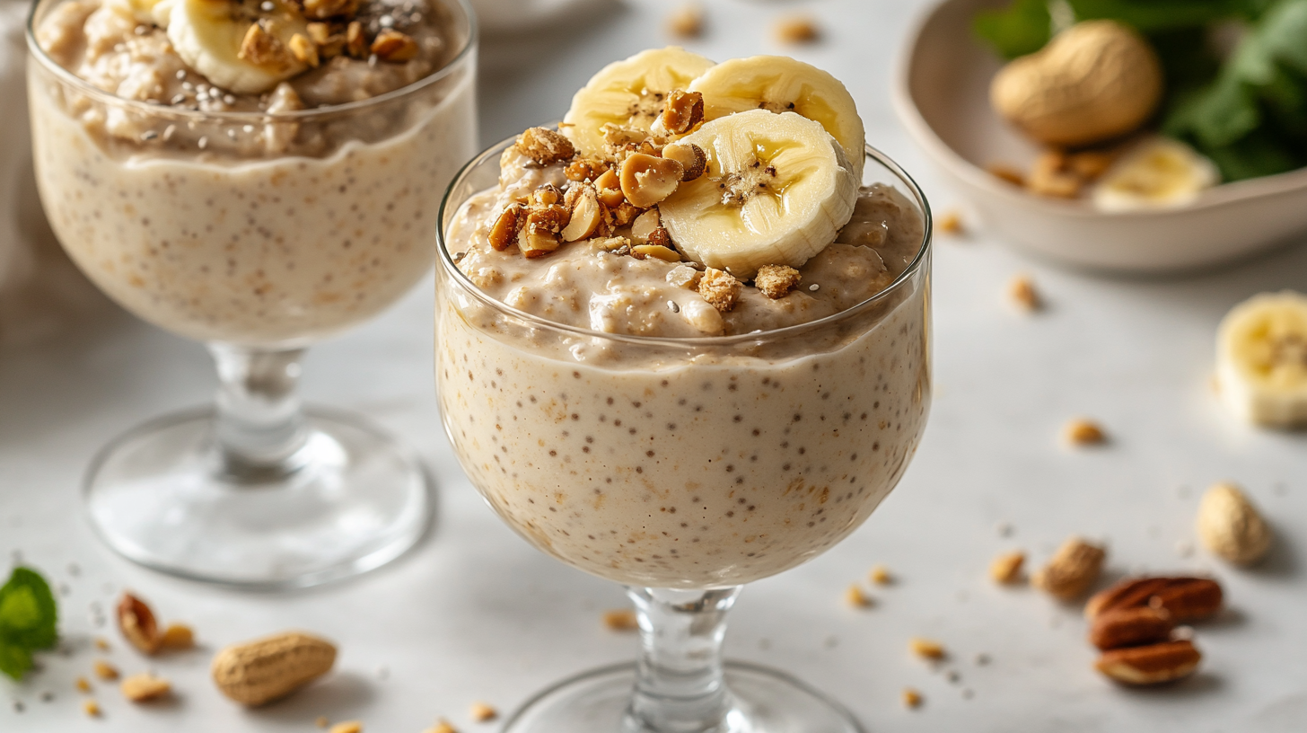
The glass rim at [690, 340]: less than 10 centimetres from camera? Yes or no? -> no
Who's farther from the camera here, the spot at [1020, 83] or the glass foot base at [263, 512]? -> The spot at [1020, 83] sits farther back.
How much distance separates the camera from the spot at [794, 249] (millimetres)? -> Roughly 351 millimetres from the viewpoint.
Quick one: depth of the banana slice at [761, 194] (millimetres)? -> The banana slice at [761, 194] sits about 355 millimetres away.
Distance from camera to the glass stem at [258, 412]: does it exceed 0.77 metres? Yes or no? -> no
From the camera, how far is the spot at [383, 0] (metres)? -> 0.436 metres, roughly.
